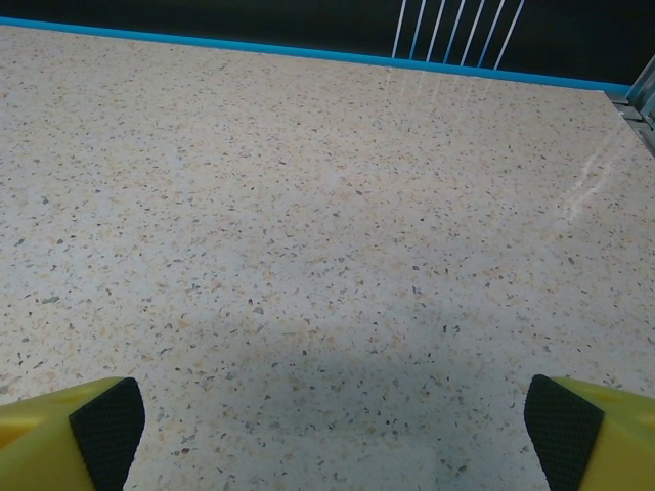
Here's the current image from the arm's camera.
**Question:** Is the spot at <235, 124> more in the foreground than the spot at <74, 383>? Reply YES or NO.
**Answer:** NO.

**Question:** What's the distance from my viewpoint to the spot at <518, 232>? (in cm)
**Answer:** 25.5 cm, roughly.

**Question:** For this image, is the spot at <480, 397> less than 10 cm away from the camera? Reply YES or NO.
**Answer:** NO.

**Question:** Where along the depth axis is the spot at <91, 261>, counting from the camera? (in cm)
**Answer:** That's 21.1 cm.

